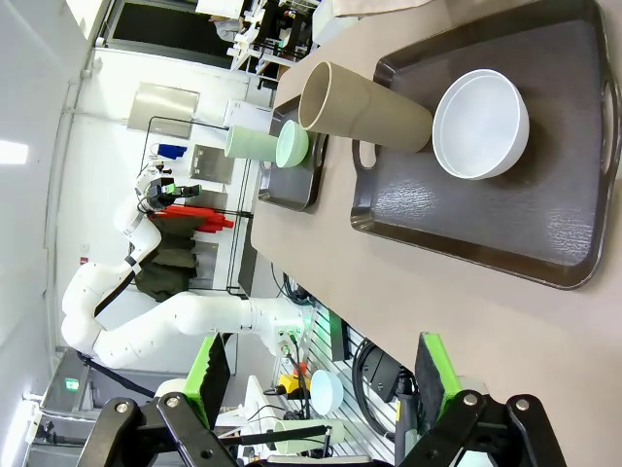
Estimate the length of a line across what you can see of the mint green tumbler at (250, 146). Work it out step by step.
Real size: about 7.3 cm
Edge pixels: (249, 158), (253, 130)
Size in pixels = sqrt((253 - 249)^2 + (158 - 130)^2) = 28 px
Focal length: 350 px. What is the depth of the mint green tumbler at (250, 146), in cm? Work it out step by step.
Depth = focal length * real size / size in pixels = 350 * 7.3 / 28 = 91.2 cm
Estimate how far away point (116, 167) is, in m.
3.745
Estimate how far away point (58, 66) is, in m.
2.683
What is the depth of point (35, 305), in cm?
321.9
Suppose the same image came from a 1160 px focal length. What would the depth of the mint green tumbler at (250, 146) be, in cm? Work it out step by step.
Depth = focal length * real size / size in pixels = 1160 * 7.3 / 28 = 302.4 cm
